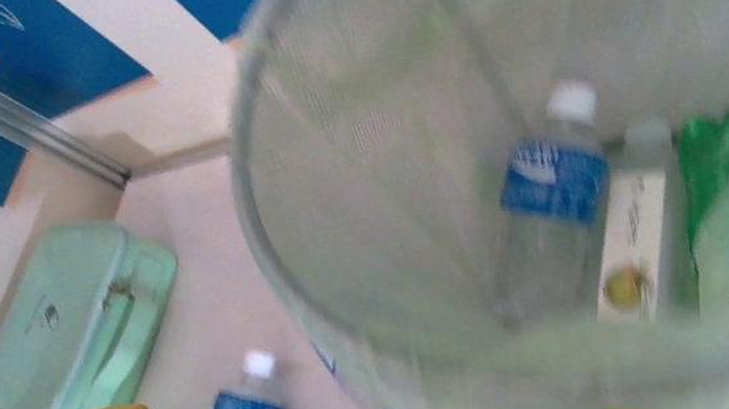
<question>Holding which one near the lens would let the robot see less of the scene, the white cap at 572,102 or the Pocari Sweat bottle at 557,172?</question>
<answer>the Pocari Sweat bottle</answer>
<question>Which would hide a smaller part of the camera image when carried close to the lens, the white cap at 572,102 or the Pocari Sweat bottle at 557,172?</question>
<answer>the white cap</answer>
